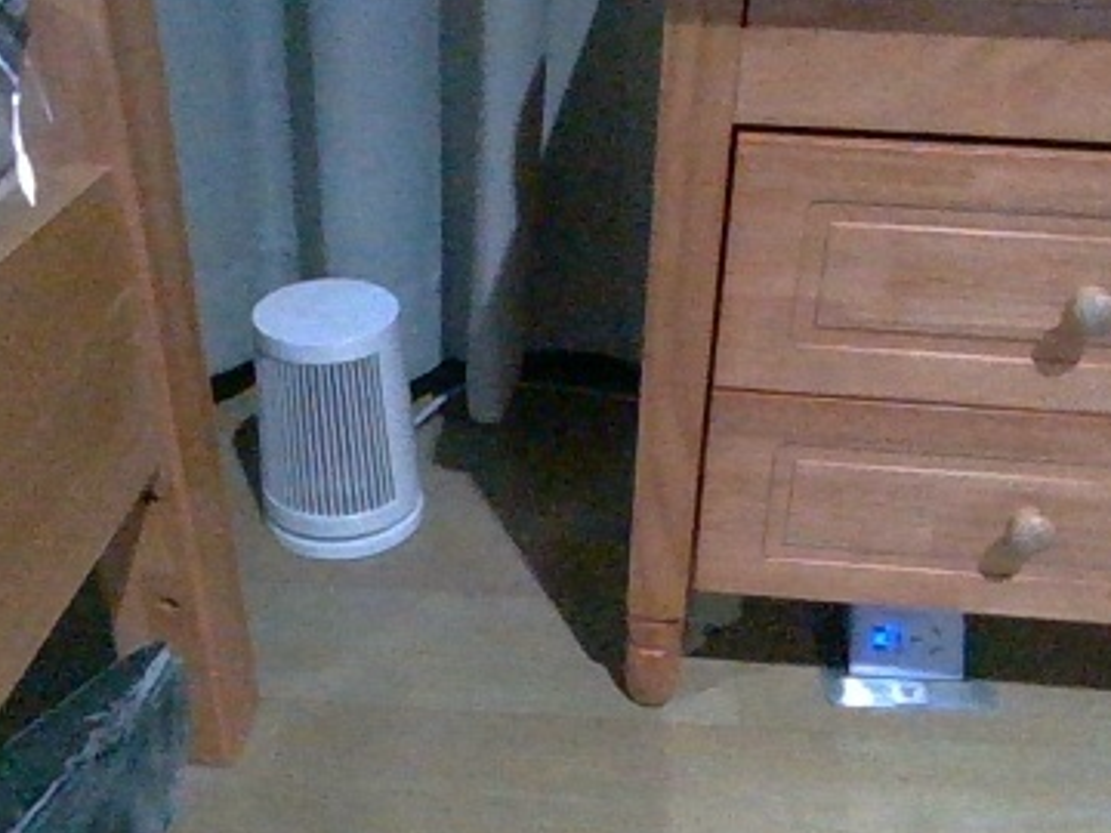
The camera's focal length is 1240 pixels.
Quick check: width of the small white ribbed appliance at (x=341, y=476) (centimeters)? 11.1 cm
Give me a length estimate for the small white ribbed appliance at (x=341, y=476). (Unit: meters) 0.216 m
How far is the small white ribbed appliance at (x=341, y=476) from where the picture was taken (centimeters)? 93.4 cm
